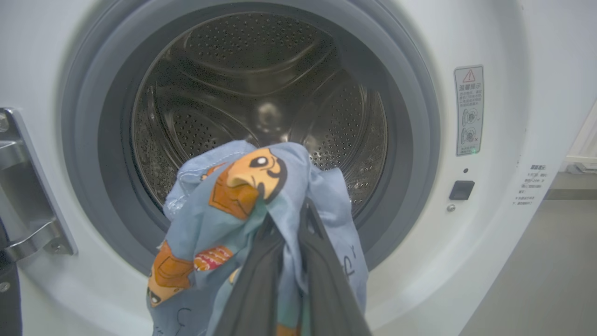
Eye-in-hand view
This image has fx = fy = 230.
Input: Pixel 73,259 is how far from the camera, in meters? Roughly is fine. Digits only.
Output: 0.21
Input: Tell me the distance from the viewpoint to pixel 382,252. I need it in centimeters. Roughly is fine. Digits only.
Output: 25
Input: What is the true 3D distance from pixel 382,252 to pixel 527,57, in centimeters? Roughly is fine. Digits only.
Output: 22
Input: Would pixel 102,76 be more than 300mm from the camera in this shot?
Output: no
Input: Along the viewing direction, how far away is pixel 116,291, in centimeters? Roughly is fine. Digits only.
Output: 23
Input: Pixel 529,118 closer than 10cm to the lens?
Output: no
